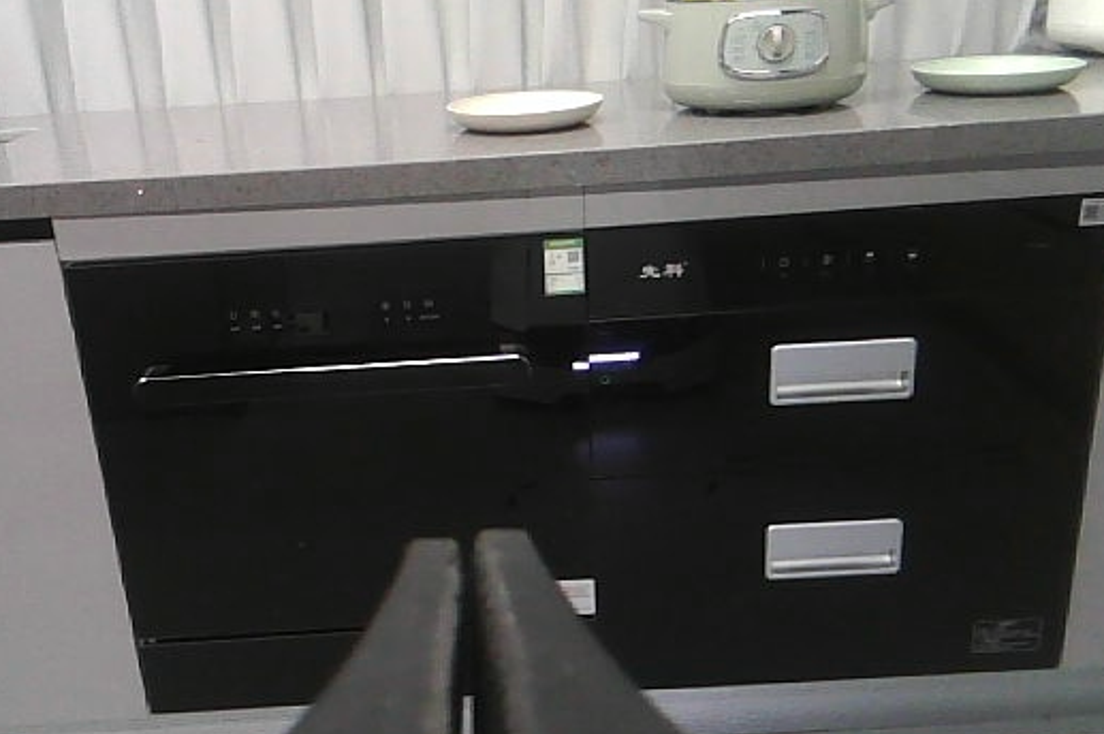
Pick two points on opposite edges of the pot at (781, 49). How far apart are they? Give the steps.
Real size ≈ 23.0 cm
Endpoints: (664, 59), (866, 42)
Size in the image = sqrt((866 - 664)^2 + (59 - 42)^2) = 203 px
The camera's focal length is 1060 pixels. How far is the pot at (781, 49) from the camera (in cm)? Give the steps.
Distance from the camera = focal length * real size / size in the image = 1060 * 23.0 / 203 = 120.1 cm
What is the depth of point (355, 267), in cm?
118.7
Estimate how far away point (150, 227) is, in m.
1.169
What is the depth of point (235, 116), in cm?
159.6
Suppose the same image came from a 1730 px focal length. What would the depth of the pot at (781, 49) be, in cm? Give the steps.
Distance from the camera = focal length * real size / size in the image = 1730 * 23.0 / 203 = 196.0 cm
